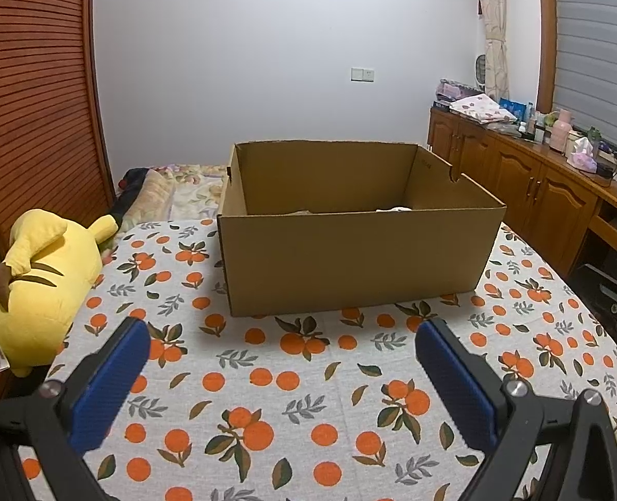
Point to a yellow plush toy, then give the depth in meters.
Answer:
(39, 289), 0.389 meters

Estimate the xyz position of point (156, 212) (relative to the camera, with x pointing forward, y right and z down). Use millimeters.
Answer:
(945, -494, -121)

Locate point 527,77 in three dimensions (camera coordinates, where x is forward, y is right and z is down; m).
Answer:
(1.518, 1.515, -1.113)

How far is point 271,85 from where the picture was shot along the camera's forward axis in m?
1.94

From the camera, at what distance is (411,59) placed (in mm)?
1952

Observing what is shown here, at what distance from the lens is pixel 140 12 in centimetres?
142.7

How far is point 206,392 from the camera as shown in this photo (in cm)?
25.1

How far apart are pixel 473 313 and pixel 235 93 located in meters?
2.06

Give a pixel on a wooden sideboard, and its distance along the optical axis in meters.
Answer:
(545, 174), 1.218 meters

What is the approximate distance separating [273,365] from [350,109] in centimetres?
218.6

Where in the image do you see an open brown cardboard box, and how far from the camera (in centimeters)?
[359,247], 29.9 centimeters

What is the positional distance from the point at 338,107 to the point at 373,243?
2.08 metres

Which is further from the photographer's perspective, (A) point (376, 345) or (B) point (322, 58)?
(B) point (322, 58)

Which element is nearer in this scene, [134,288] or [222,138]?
[134,288]

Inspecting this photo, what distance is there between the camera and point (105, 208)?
1132 mm

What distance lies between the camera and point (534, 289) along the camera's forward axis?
377 mm

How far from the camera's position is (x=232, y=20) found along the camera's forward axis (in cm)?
162.0

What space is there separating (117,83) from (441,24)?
7.949ft

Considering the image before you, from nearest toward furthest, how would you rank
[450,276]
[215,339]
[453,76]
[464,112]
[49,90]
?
1. [215,339]
2. [450,276]
3. [49,90]
4. [464,112]
5. [453,76]

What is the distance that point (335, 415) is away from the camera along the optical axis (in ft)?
0.80
